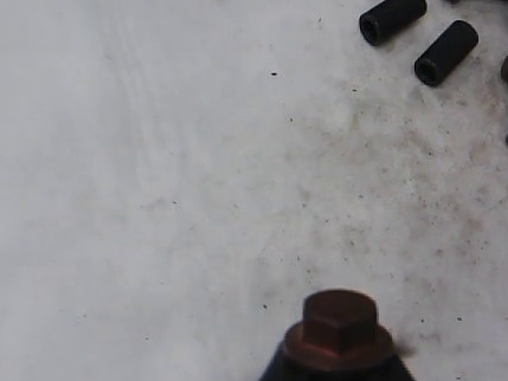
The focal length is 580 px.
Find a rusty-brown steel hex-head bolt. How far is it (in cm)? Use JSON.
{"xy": [339, 335], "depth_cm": 10.2}
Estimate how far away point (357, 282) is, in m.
0.274
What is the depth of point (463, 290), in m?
0.281
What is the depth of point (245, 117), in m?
0.293
